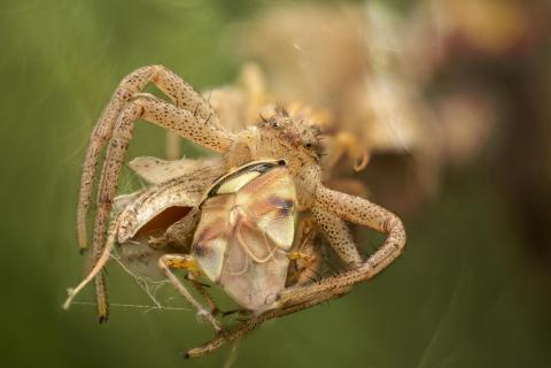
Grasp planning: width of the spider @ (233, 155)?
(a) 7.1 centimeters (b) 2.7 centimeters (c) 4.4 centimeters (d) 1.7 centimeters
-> (d)
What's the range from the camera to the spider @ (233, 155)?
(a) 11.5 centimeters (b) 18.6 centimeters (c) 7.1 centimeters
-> (c)
